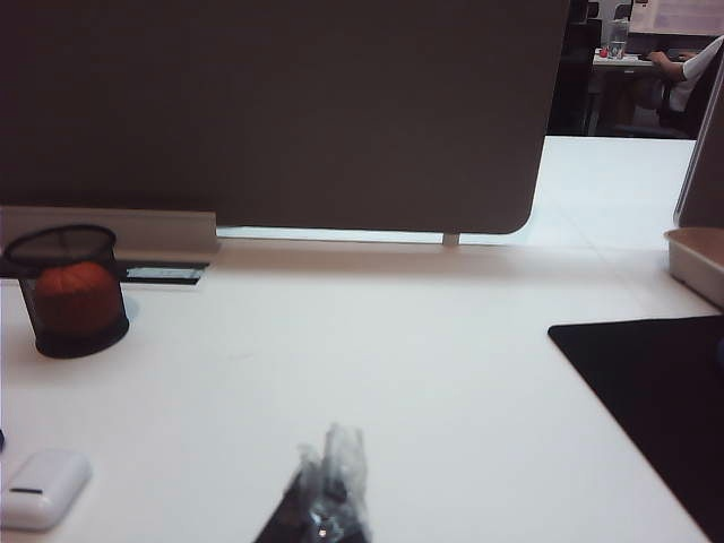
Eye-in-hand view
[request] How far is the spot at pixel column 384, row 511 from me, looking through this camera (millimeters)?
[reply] Roughly 347 mm.
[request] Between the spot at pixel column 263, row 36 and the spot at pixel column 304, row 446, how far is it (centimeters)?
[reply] Approximately 46.3 cm.
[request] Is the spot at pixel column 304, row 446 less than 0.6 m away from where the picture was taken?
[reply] Yes.
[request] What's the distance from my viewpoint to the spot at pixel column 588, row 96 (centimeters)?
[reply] Its depth is about 367.3 cm.
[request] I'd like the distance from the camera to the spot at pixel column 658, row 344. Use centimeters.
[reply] Estimated at 52.6 cm.
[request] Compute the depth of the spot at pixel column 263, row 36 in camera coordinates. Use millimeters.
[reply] 603 mm from the camera.
